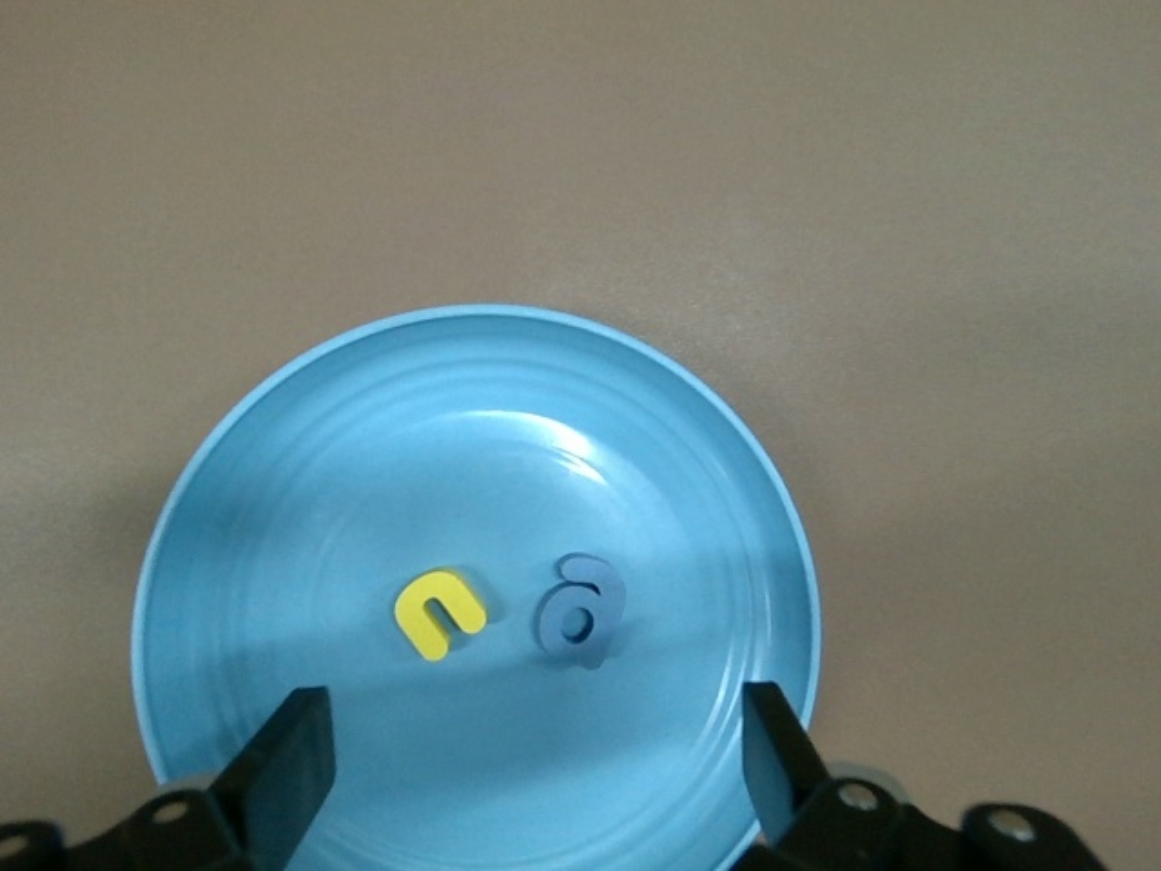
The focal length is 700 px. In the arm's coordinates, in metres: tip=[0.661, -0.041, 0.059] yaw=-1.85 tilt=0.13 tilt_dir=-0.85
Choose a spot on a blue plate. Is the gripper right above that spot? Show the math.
Blue plate: pixel (485, 443)
Going straight down, the gripper lands at: (536, 629)
Offset right in the image ≈ -0.015 m
Offset up in the image ≈ 0.058 m
Image right, in the arm's axes = (cos(yaw), sin(yaw)) = (cos(-1.85), sin(-1.85)) = (-0.276, -0.961)
Image up, in the arm's axes = (-sin(yaw), cos(yaw)) = (0.961, -0.276)
Move = offset right × image right + offset up × image up = -0.015 × (-0.276, -0.961) + 0.058 × (0.961, -0.276) = (0.060, -0.002) m
Target = tip + move = (0.661, -0.041) + (0.060, -0.002) = (0.721, -0.043) m
Length of the move = √(0.060² + (-0.002)²) = 0.060 m
Lined up (within 0.02 m)? 0.060 ≥ 0.02, so no
